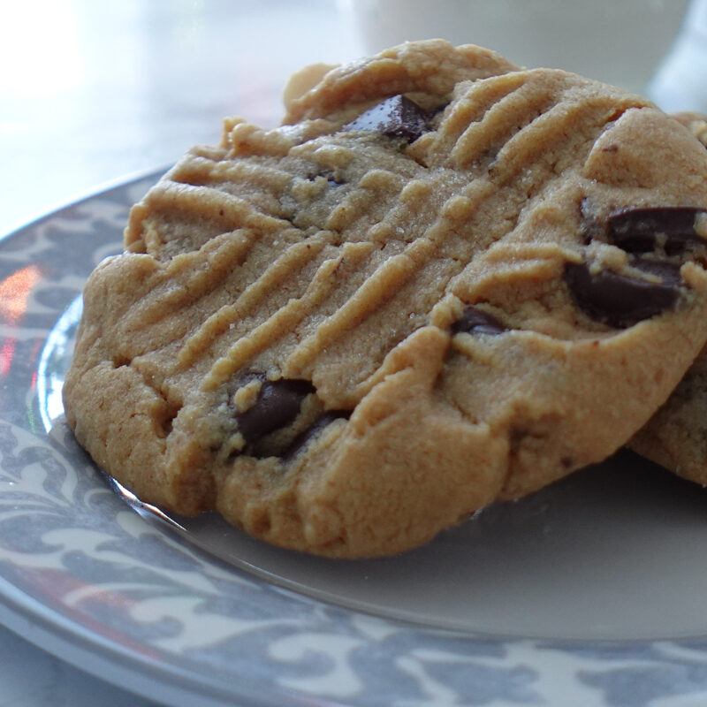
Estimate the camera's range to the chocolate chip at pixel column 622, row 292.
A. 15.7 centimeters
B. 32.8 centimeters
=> A
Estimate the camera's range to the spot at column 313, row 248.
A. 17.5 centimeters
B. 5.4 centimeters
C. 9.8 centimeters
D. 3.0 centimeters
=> A
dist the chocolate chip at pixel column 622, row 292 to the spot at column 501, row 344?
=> 1.4 centimeters
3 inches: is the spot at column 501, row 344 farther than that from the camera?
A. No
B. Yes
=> B
